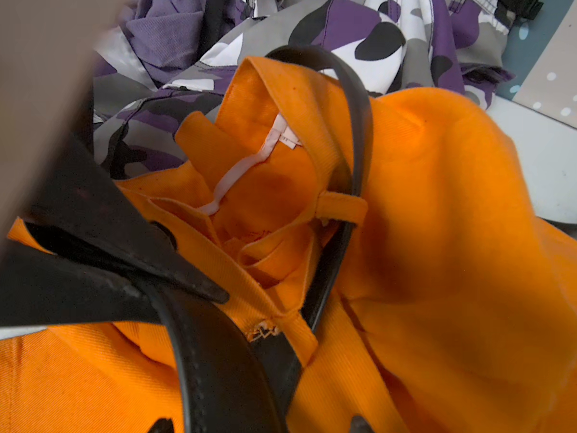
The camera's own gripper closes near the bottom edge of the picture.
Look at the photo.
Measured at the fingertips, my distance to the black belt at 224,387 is 2.4 centimeters.
